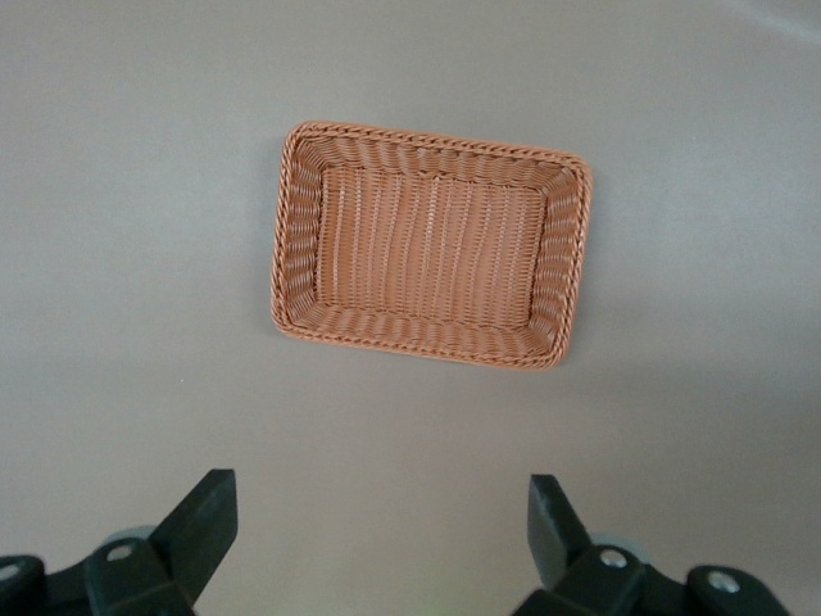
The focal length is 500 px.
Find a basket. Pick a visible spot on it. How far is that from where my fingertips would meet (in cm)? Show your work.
Where the fingertips would meet: at (383, 501), depth ~ 16.4 cm
Basket: at (426, 244), depth ~ 61.6 cm
Forward = object depth - fingertip depth = 61.6 - 16.4 = 45.2 cm
Right of the fingertips ~ 2.5 cm
Down from the fingertips ~ -14.7 cm
Straight-line distance = sqrt(forward**2 + right**2 + down**2) = sqrt(45.2**2 + 2.5**2 + (-14.7)**2) = 47.6 cm
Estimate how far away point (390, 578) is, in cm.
67.9
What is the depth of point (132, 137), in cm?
61.5
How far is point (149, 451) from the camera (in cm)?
66.9
